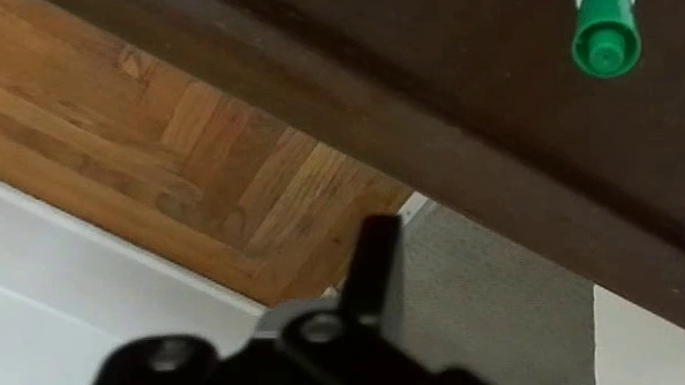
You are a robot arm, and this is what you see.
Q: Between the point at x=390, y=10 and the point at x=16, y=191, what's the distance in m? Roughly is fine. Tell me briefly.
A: Around 1.4 m, point to point.
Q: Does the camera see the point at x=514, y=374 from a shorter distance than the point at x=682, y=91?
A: No.
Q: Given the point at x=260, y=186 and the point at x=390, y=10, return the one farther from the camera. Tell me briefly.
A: Farther: the point at x=260, y=186
